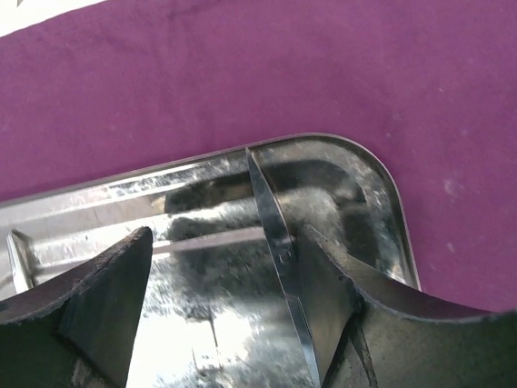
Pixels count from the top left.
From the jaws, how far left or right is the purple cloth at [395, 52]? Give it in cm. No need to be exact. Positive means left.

-7

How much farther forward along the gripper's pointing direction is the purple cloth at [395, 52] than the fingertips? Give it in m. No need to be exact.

0.05

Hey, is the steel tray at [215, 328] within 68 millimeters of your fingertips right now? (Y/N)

Y.

